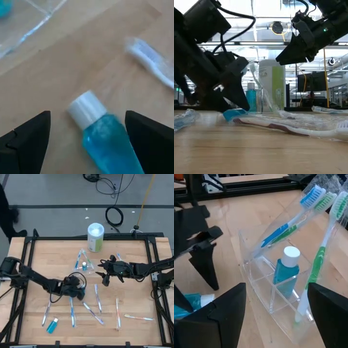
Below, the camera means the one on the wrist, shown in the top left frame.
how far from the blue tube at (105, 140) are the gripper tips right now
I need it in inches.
About 0.8 inches
